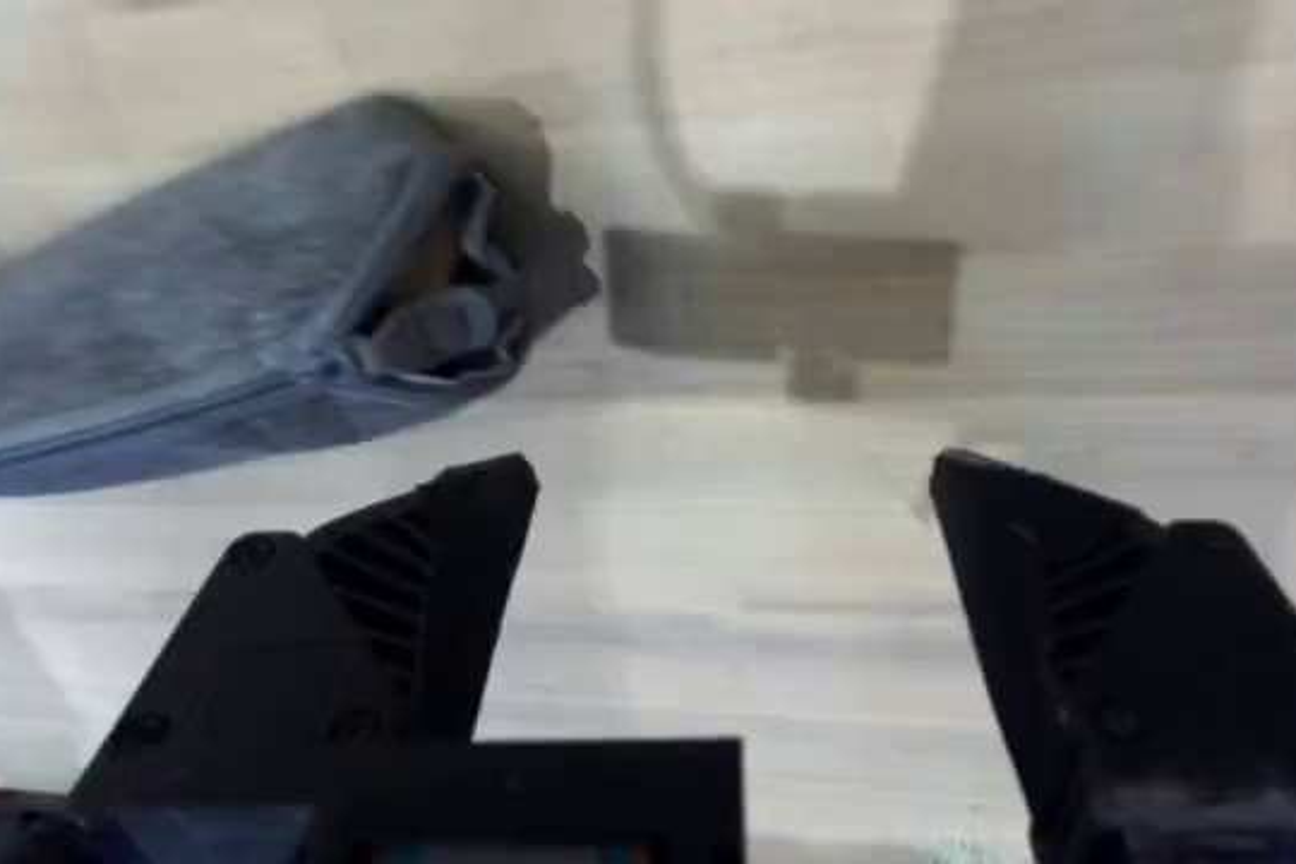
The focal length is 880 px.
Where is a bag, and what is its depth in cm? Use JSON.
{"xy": [289, 308], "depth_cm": 21.9}
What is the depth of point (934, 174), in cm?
24.4
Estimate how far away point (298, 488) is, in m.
0.347
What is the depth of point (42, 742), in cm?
47.1
